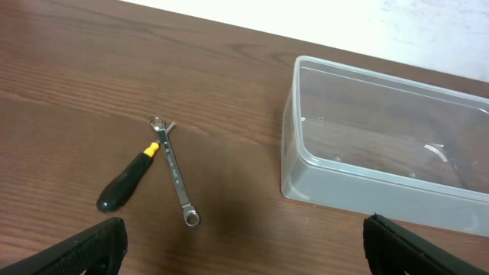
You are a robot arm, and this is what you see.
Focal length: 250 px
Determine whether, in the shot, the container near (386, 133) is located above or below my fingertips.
above
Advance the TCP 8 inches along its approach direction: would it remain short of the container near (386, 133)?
yes
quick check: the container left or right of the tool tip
right
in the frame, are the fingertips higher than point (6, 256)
yes
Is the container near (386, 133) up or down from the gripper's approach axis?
down
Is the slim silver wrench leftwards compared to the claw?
yes
